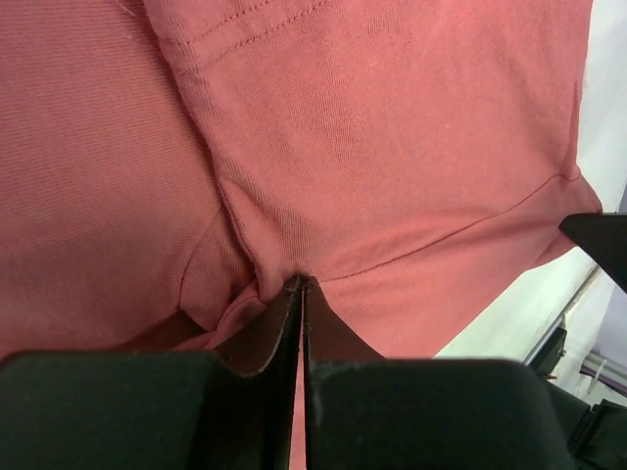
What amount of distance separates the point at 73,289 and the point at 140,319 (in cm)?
2.1

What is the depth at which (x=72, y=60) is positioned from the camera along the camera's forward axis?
0.082 meters

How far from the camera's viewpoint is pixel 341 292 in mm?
162

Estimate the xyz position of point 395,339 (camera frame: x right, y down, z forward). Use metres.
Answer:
(0.040, 0.054, 0.203)

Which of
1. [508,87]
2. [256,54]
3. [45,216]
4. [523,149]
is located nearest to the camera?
[45,216]

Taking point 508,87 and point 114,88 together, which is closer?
point 114,88

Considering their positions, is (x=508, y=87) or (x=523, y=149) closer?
(x=508, y=87)

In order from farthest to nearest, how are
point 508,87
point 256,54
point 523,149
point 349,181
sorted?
1. point 523,149
2. point 508,87
3. point 349,181
4. point 256,54

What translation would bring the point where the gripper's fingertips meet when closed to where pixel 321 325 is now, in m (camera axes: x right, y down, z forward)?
(0.009, -0.002, -0.050)

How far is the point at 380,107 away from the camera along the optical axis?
144 mm

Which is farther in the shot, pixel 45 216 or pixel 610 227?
pixel 610 227

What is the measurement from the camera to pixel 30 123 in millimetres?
80

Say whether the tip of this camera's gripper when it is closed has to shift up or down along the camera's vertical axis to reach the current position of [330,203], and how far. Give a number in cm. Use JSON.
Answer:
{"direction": "up", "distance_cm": 3.7}

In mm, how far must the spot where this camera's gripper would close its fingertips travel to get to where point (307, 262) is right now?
16

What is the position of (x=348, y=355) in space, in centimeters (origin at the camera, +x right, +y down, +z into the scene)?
(0.6, 2.4, 7.9)

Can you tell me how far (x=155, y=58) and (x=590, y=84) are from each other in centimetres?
31.0

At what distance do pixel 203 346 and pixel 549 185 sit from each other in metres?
0.231

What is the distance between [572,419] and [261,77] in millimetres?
492

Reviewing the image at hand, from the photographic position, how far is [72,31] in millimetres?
79

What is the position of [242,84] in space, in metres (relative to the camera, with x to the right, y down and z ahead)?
(-0.022, -0.044, 0.108)

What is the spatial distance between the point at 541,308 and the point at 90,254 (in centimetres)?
44.9

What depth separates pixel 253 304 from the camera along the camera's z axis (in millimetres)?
130

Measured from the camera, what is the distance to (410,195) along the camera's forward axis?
169 mm

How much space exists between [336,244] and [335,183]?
0.079 ft

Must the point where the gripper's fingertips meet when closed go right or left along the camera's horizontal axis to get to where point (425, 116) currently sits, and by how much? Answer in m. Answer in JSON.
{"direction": "right", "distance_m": 0.053}

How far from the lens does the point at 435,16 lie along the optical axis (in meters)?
0.146

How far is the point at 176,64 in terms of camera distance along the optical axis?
94 mm
